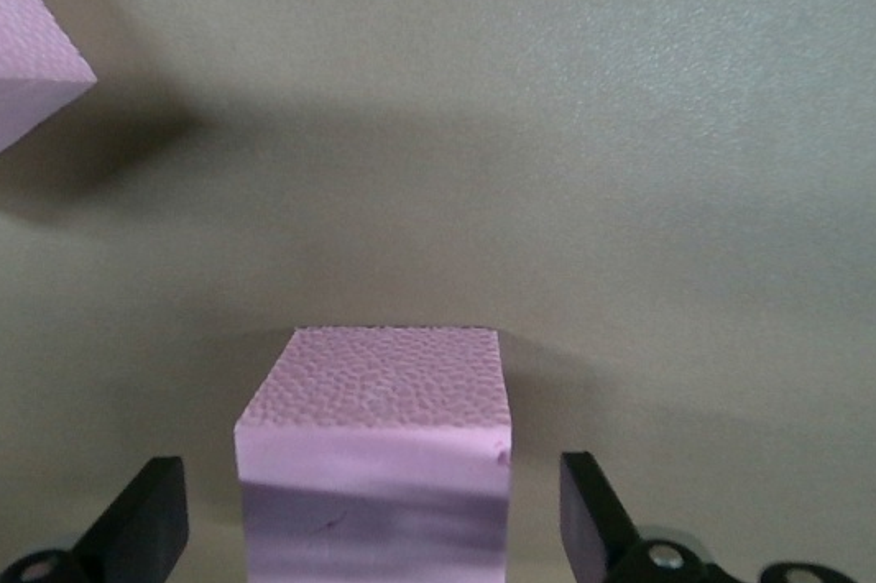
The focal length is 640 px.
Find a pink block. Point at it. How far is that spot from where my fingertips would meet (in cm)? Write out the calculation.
Where the fingertips would meet: at (374, 462), depth: about 16.4 cm
Pink block: at (373, 434), depth: about 13.5 cm
Ahead = object depth - fingertip depth = 13.5 - 16.4 = -2.9 cm
Right of the fingertips: about 0.2 cm
Down from the fingertips: about -1.7 cm
Total distance = sqrt(ahead^2 + right^2 + down^2) = sqrt((-2.9)^2 + 0.2^2 + (-1.7)^2) = 3.4 cm
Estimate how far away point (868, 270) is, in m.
0.177
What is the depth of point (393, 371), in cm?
16.3
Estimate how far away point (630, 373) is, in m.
0.188
